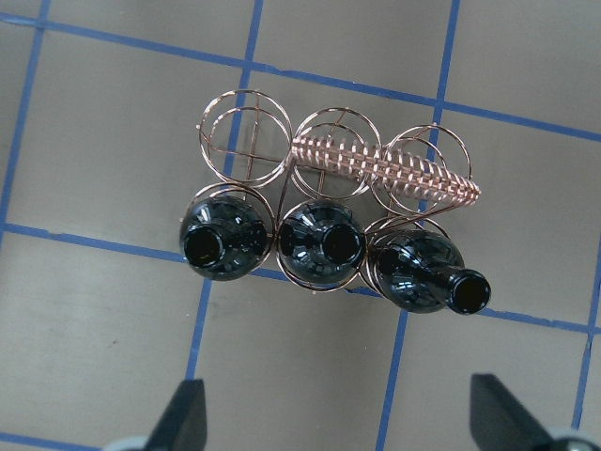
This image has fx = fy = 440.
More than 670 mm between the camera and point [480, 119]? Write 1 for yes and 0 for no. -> 0
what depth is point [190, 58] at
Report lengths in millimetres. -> 513 mm.
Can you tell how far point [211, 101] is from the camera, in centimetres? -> 51.4 cm.
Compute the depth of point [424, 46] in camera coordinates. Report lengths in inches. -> 20.9 in.
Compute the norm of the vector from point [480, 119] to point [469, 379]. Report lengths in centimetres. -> 31.6 cm.
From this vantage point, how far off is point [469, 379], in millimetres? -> 530 mm.
